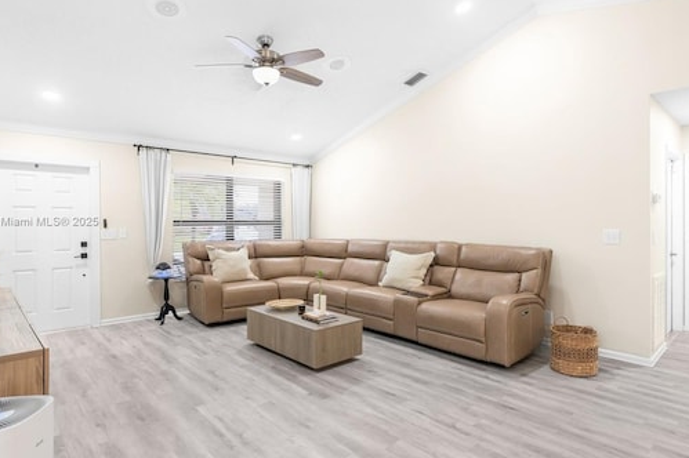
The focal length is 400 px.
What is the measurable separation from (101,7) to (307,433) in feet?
10.9

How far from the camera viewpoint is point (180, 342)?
422 centimetres

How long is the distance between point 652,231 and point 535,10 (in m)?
2.34

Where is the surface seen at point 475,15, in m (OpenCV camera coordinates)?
(1.26, -2.04, 3.74)

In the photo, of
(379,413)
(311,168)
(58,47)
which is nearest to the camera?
(379,413)

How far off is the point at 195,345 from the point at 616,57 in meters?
4.76

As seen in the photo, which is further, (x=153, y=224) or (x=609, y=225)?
(x=153, y=224)

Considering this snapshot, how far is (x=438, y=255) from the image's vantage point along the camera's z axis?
4548 mm

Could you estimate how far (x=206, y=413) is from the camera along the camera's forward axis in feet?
8.73

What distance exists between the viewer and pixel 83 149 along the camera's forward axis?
4.89 metres

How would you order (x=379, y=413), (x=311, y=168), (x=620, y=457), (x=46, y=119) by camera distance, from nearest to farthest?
(x=620, y=457) < (x=379, y=413) < (x=46, y=119) < (x=311, y=168)

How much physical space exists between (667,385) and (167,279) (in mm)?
5049

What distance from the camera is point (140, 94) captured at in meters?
4.25

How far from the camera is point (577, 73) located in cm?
361

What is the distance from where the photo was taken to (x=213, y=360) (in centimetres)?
364

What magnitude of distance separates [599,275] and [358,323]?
222 cm

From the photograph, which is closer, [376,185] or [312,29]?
[312,29]

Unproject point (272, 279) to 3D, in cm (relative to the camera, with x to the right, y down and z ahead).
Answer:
(-99, 70, 569)

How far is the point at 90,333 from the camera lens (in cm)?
467

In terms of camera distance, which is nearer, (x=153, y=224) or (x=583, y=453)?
(x=583, y=453)

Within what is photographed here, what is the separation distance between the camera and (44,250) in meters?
4.70

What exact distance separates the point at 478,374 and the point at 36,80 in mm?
4696

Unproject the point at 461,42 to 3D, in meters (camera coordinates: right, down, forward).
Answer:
(1.25, -1.98, 4.16)
